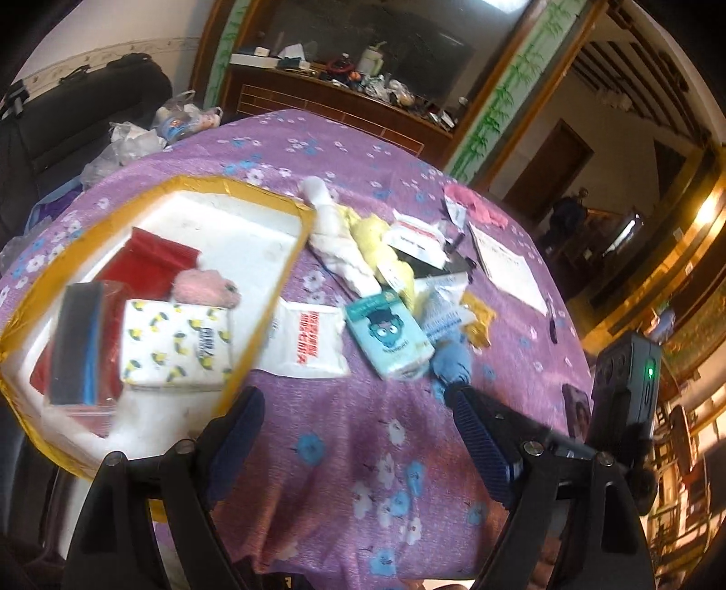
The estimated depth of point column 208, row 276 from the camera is 18.6cm.
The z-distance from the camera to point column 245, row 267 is 25.5cm.
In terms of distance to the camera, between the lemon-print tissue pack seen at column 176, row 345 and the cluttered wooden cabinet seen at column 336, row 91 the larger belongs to the cluttered wooden cabinet.
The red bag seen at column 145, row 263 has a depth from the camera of 18.6cm.
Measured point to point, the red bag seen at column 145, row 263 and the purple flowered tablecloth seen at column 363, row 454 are 23.5cm apart.
